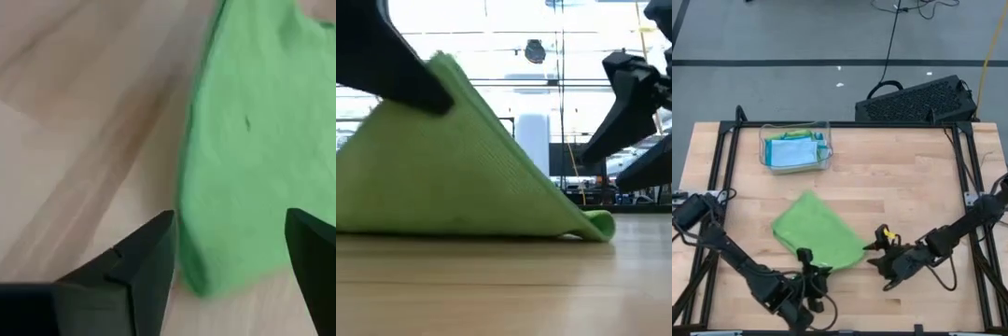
How far are the gripper fingertips from the towel at pixel (284, 140), in mm? Answer in JSON.
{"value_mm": 129}
